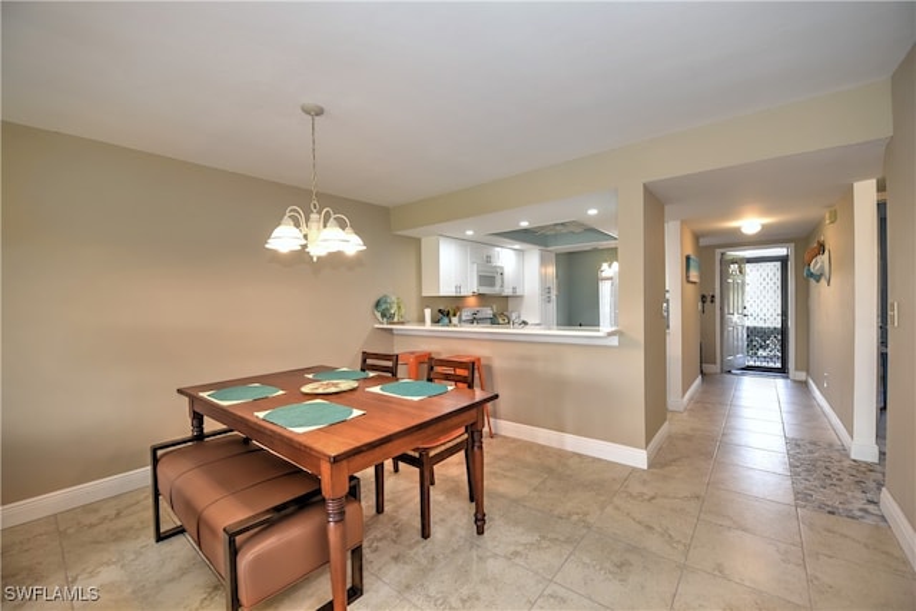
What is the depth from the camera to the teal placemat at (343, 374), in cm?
266.0
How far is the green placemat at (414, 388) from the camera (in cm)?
224.2
